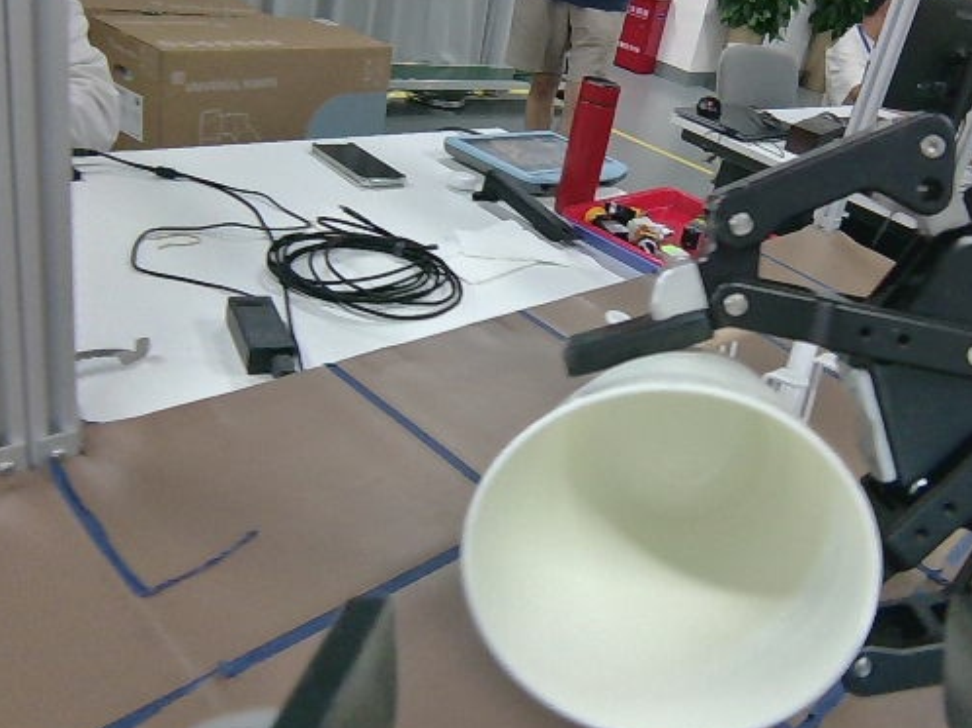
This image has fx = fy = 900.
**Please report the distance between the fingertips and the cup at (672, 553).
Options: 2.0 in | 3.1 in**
3.1 in

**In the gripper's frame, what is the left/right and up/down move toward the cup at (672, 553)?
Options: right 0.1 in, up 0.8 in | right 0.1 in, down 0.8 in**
right 0.1 in, down 0.8 in

